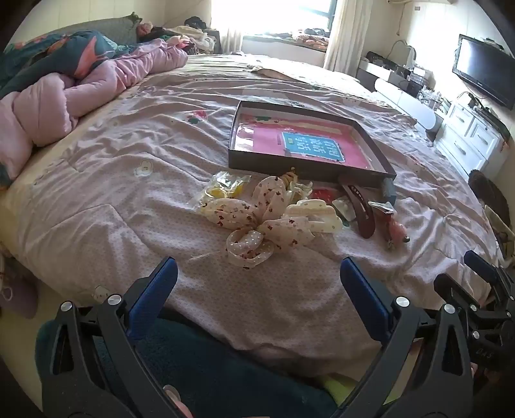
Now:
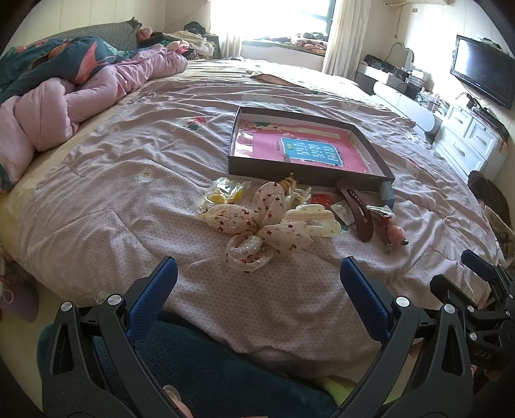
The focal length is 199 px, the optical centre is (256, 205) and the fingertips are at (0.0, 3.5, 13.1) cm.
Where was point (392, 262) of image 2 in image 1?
[393, 259]
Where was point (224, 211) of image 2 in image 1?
[224, 205]
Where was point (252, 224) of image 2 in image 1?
[252, 219]
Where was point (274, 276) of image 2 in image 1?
[274, 271]
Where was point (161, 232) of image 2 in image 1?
[159, 227]
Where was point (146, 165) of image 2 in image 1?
[145, 158]
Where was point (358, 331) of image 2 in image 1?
[359, 329]
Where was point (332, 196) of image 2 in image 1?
[333, 191]
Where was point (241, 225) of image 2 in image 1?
[241, 220]
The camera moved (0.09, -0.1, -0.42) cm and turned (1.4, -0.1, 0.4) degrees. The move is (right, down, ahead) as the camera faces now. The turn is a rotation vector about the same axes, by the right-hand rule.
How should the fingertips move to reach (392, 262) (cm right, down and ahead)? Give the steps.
In image 1: (393, 259)
Lens distortion: too large to triangulate
Estimated depth ~ 20.6 cm
Right of the camera ~ 17.6 cm
Down from the camera ~ 7.4 cm
From the fingertips = (right, down, depth) - fingertips = (17.6, 7.4, 20.6) - (0.0, 3.5, 13.1) = (17.6, 3.9, 7.5) cm
Between the fingers? no
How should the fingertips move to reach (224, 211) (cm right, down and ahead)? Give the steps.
In image 1: (224, 205)
Lens distortion: small
Corrected for the turn = (224, 205) rotated by (-1.4, 0.1, -0.4) degrees = (224, 210)
Shift in y = 210 - 211 = -1 px, too small to triangulate
Estimated depth ~ 21.5 cm
Right of the camera = (x - centre x) * depth / focal length = (224 - 256) * 21.5 / 199 = -3.5 cm
Down from the camera = (y - centre y) * depth / focal length = (211 - 205) * 21.5 / 199 = 0.6 cm
From the fingertips = (right, down, depth) - fingertips = (-3.5, 0.6, 21.5) - (0.0, 3.5, 13.1) = (-3.5, -2.9, 8.4) cm
Between the fingers? no
